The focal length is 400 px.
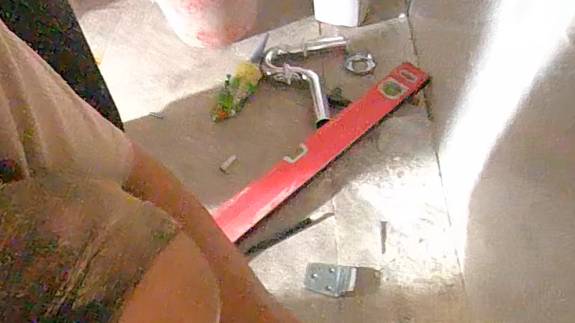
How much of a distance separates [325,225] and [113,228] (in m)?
0.389

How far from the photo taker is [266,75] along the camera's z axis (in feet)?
2.617

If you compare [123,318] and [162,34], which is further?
[162,34]

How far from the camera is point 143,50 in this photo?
94.2 centimetres

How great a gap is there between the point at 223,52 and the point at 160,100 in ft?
0.554

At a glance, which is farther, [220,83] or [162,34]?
[162,34]

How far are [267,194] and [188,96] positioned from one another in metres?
0.306

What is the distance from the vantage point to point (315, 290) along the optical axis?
1.849ft

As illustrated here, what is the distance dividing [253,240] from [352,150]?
227 mm

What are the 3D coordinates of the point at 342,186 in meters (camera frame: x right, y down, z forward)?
(0.090, 0.040, 0.662)

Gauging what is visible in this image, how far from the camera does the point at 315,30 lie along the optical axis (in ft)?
2.901

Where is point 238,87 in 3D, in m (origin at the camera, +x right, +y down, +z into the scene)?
(-0.095, -0.141, 0.777)

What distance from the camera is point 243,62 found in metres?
0.810

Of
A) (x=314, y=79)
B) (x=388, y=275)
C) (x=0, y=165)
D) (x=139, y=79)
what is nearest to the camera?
(x=0, y=165)

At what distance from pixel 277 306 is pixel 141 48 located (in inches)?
29.67

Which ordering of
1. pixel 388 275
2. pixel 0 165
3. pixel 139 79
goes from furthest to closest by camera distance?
pixel 139 79 → pixel 388 275 → pixel 0 165

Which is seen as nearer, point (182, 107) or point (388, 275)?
point (388, 275)

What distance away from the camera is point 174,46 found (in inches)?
35.97

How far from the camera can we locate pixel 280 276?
1.885 feet

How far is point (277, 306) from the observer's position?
410mm

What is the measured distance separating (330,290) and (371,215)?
0.137 m

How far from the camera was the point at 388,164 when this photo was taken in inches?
26.84

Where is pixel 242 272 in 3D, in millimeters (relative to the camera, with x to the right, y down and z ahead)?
(-44, 108, 393)
